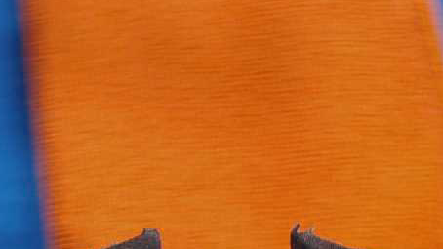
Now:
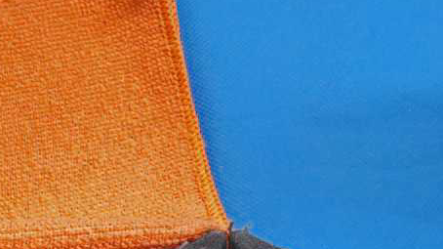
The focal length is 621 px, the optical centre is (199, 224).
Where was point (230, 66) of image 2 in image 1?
out of view
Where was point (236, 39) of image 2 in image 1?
out of view
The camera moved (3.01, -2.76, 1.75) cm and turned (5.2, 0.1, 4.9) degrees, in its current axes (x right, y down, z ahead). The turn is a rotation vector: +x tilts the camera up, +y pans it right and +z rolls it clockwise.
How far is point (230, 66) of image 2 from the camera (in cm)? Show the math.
Match in image 1: out of view, so can't triangulate
Depth ≈ 23.5 cm
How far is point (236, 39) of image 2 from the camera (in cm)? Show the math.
Match in image 1: out of view, so can't triangulate
Depth ≈ 23.8 cm
